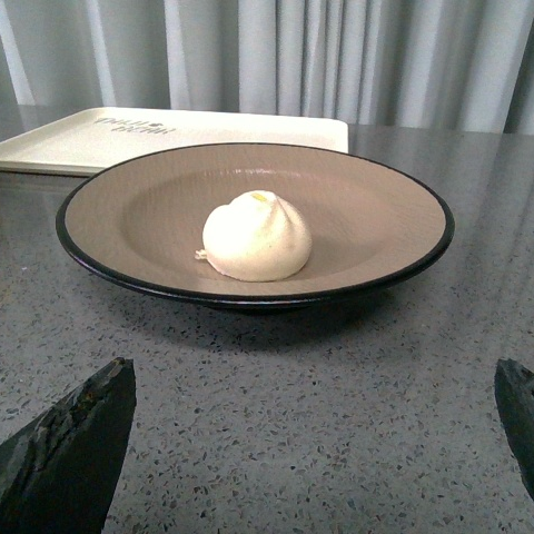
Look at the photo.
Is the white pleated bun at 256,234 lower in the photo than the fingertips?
No.

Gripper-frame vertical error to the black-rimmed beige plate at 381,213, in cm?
Down by 3.7 centimeters.

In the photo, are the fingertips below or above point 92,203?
Below.

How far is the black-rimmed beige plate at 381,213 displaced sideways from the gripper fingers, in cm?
Right by 6.1 centimeters.

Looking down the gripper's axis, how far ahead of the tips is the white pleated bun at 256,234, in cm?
11.8 centimeters.

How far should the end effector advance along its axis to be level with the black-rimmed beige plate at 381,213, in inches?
7.3 inches.

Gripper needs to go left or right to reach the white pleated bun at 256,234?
Left.

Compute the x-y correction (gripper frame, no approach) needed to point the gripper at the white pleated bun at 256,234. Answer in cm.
Left by 1.5 centimeters, down by 2.1 centimeters.

